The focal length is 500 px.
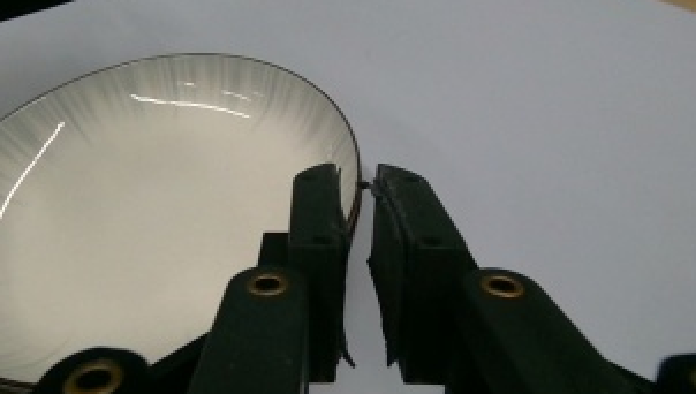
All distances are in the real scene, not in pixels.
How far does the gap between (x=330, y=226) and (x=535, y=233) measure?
17.9 centimetres

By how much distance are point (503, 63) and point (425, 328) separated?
29.3 centimetres

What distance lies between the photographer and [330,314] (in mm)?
77

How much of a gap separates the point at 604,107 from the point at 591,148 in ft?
0.13

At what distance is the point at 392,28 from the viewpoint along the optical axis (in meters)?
0.37

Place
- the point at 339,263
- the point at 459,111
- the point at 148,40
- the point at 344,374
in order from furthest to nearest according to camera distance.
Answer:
the point at 148,40 > the point at 459,111 > the point at 344,374 > the point at 339,263

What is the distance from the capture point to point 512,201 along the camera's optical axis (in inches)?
9.82

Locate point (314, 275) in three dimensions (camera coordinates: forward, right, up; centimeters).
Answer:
(7.6, -0.5, -1.2)

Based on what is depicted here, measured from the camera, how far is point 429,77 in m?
0.33

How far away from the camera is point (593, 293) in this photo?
213 mm

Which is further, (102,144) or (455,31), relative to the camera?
(455,31)

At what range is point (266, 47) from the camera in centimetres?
35.6

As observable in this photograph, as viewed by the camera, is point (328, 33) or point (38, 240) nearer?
point (38, 240)

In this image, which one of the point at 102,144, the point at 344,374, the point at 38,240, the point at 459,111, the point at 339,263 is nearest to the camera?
the point at 339,263

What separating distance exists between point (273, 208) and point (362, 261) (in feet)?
0.16

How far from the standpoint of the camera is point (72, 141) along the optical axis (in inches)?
9.59

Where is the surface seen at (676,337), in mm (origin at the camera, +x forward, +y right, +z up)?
(200, 125, -54)

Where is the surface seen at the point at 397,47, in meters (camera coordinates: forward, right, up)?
(0.351, 0.034, 0.104)

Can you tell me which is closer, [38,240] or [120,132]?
[38,240]

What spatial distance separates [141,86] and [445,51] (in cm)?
20.0

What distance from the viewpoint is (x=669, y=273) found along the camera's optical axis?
0.22 metres

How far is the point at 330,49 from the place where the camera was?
35.2 centimetres
